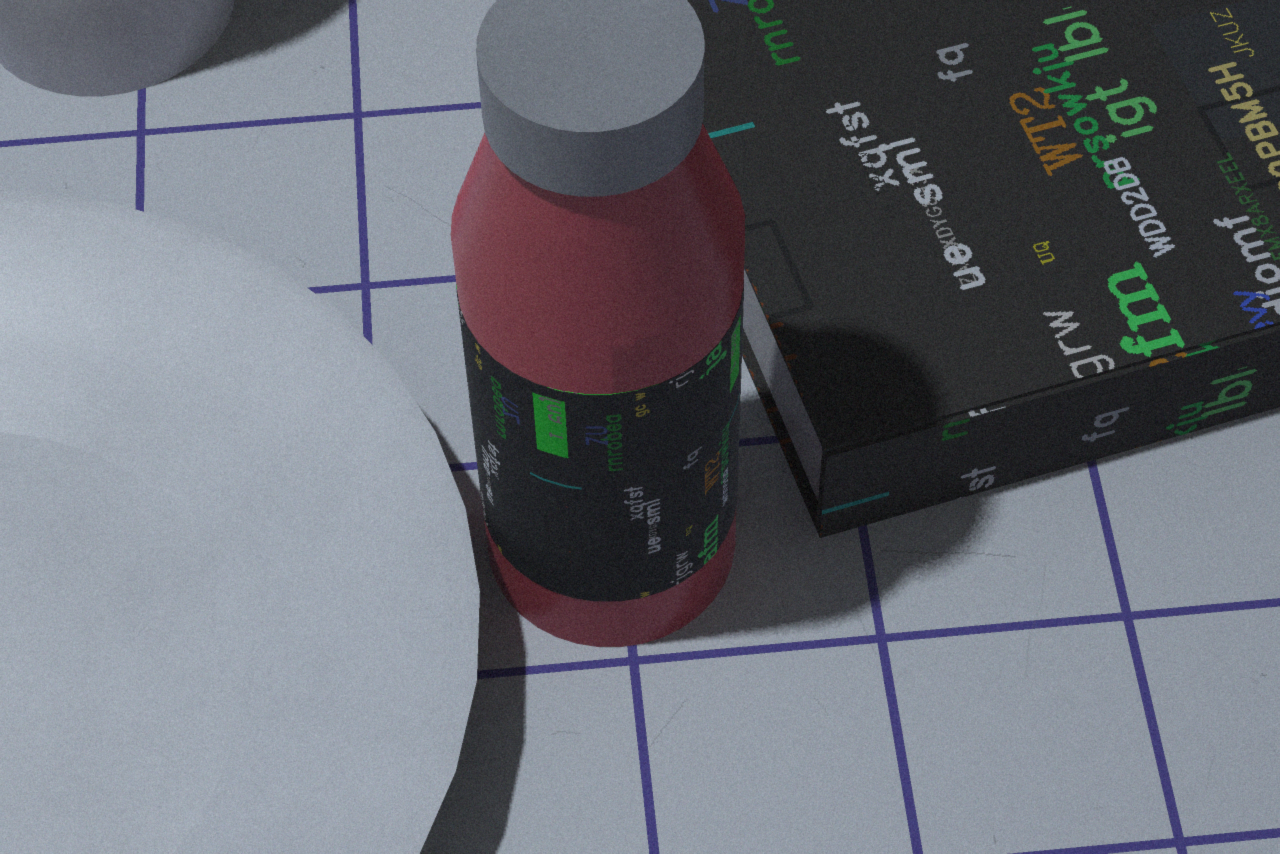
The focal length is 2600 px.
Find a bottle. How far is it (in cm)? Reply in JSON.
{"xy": [601, 318], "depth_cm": 35.8}
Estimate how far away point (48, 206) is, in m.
0.458
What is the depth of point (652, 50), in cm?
34.0
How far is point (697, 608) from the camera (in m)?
0.431
